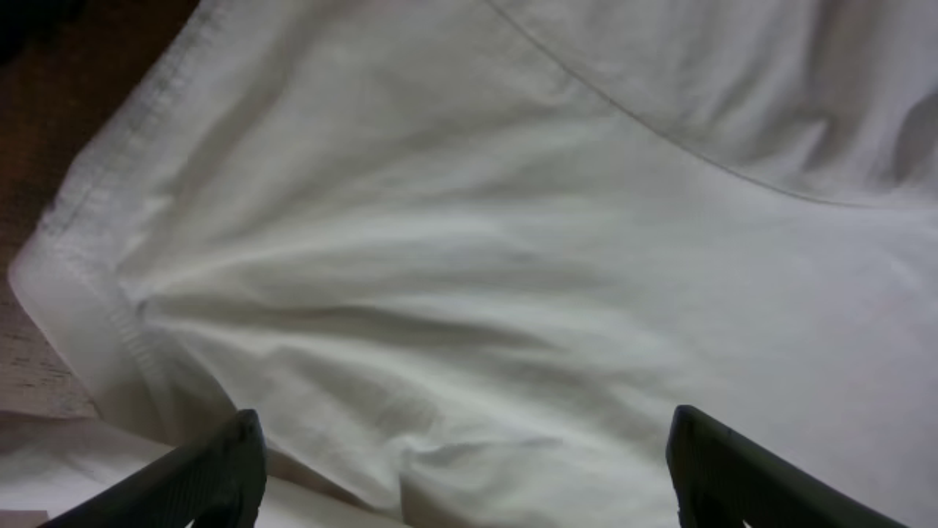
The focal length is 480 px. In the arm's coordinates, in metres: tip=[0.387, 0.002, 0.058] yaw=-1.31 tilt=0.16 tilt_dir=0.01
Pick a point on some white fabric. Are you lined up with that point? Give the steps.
White fabric: at (399, 236)
Spot straight below the gripper: (460, 305)
Offset right in the picture ≈ -0.020 m
Offset up in the picture ≈ 0.024 m
Picture right, in the arm's axes = (cos(yaw), sin(yaw)) = (cos(-1.31), sin(-1.31)) = (0.258, -0.966)
Picture up, in the arm's axes = (-sin(yaw), cos(yaw)) = (0.966, 0.258)
Move = offset right × picture right + offset up × picture up = -0.020 × (0.258, -0.966) + 0.024 × (0.966, 0.258) = (0.018, 0.026) m
New position = tip + move = (0.387, 0.002) + (0.018, 0.026) = (0.405, 0.028) m
Distance to move = √(0.018² + 0.026²) = 0.032 m
Lined up (within 0.02 m)? 0.032 ≥ 0.02, so no
